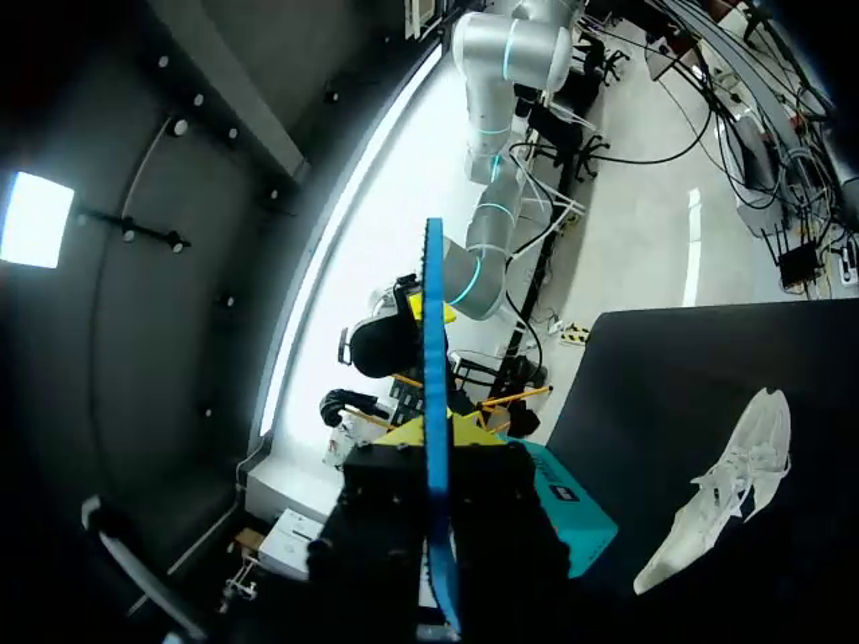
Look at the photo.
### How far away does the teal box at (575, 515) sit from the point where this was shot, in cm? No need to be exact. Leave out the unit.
34

